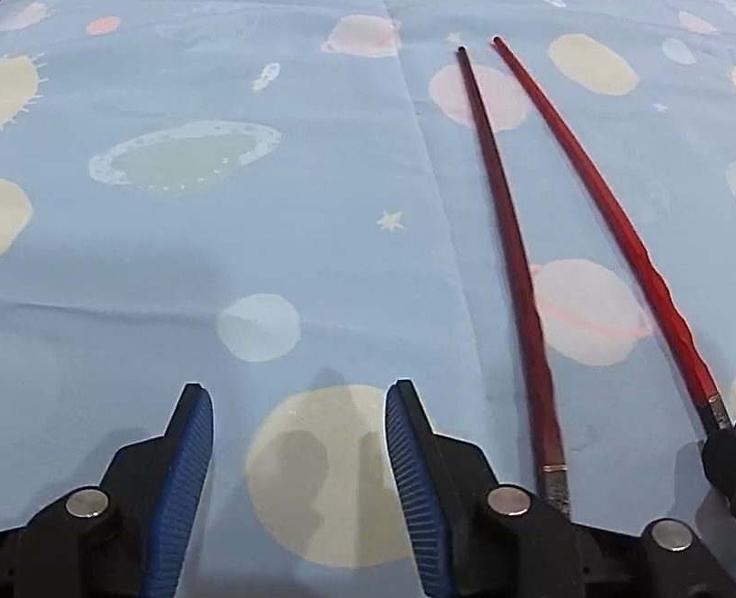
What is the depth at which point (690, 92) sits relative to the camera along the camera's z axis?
0.867 ft

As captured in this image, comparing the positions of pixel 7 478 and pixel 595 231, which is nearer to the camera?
pixel 7 478

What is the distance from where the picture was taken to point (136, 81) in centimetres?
22.8

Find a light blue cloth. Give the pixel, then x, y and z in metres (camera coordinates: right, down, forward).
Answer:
[203,224], at (-0.056, -0.025, 0.185)

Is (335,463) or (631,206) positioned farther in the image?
(631,206)

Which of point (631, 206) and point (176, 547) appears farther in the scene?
point (631, 206)

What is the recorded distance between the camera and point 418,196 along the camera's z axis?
0.659 ft

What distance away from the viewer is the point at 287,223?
0.621ft

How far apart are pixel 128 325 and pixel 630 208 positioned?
0.629ft

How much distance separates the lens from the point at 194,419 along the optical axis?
0.340 feet

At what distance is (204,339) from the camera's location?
16.2 cm

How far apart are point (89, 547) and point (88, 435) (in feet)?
0.278

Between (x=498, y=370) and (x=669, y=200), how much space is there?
0.395 feet

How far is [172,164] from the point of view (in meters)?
0.200

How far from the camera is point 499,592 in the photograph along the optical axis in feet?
0.231

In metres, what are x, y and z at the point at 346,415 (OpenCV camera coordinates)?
(-0.006, 0.033, 0.154)

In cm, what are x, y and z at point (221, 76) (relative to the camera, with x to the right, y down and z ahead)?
(-6.5, -10.0, 23.2)

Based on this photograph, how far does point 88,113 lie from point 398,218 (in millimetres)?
143
